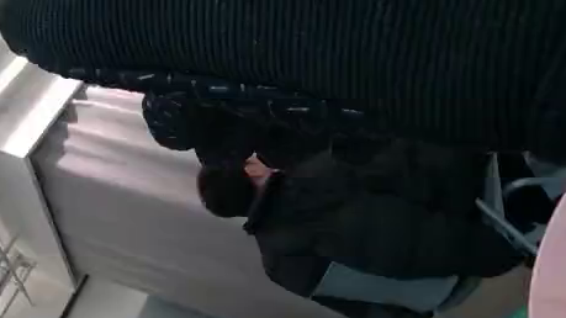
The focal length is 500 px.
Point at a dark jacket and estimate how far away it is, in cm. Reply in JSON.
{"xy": [396, 216], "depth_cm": 111.3}
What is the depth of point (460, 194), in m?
1.133
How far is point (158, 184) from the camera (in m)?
3.099
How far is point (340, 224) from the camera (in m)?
1.182
